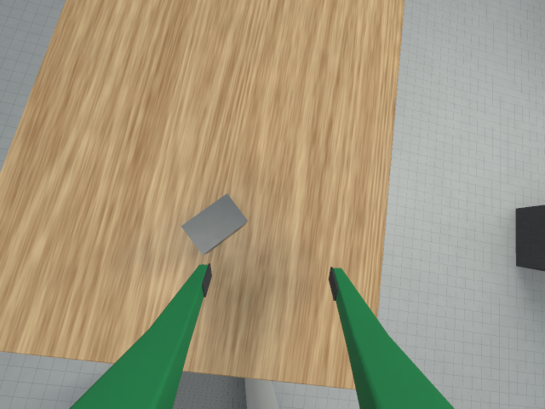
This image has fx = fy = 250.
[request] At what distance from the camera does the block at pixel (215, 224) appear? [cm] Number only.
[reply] 28.4
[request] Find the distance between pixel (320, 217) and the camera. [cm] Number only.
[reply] 37.0
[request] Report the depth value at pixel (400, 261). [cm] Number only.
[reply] 117.3
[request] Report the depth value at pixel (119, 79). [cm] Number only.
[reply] 35.8
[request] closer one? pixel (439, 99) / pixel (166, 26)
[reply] pixel (166, 26)
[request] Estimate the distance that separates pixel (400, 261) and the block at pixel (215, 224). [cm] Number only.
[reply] 113.9
